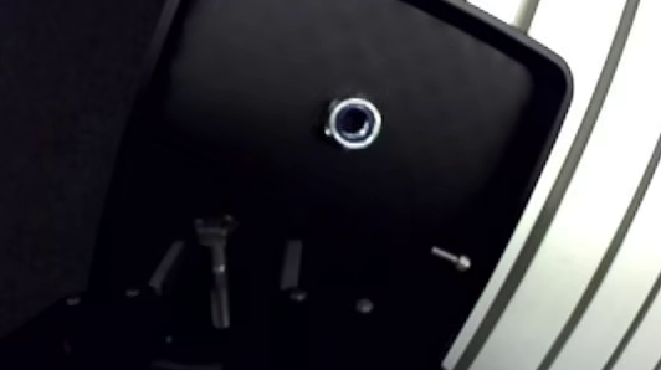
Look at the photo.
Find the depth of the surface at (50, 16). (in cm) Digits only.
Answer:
100.0
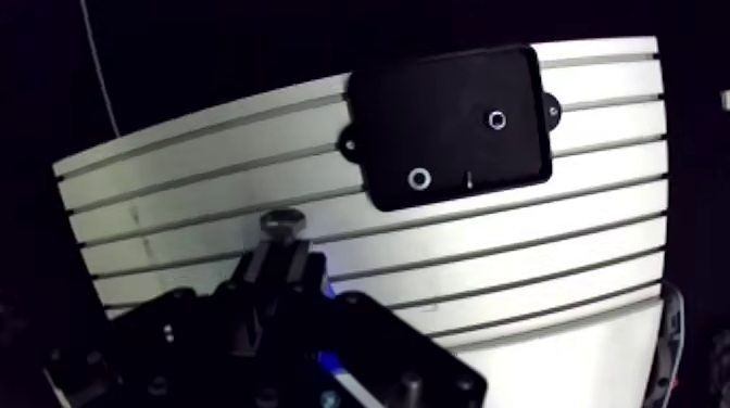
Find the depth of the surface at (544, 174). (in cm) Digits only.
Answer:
42.2
